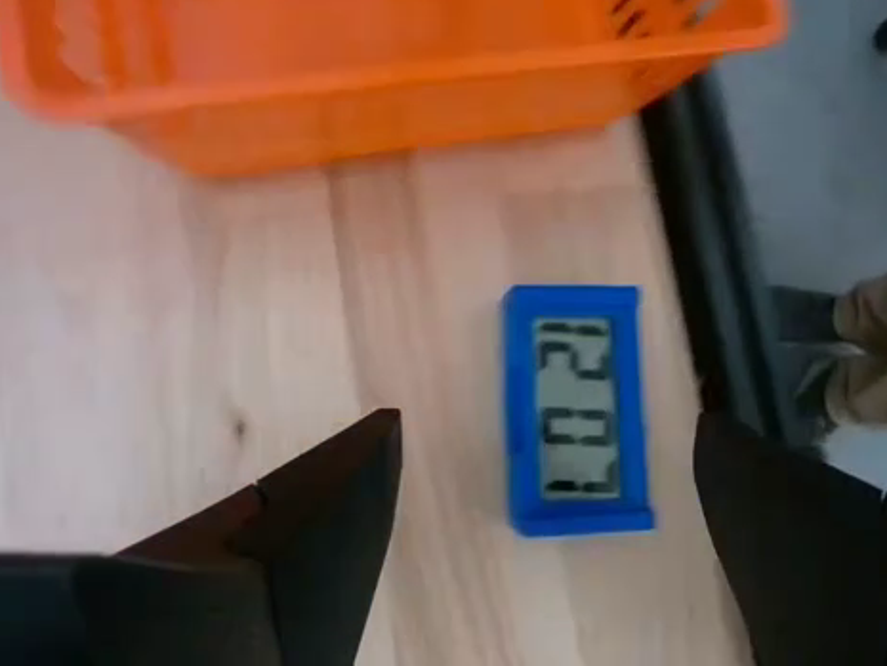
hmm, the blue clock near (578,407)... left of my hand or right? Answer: right
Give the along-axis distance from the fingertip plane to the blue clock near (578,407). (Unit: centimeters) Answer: 5.1
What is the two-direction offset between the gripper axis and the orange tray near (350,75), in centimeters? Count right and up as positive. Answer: -3.8, 6.1
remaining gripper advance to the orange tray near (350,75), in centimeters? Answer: 3.5
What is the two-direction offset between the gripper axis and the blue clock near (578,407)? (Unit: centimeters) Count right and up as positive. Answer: 1.4, -2.0
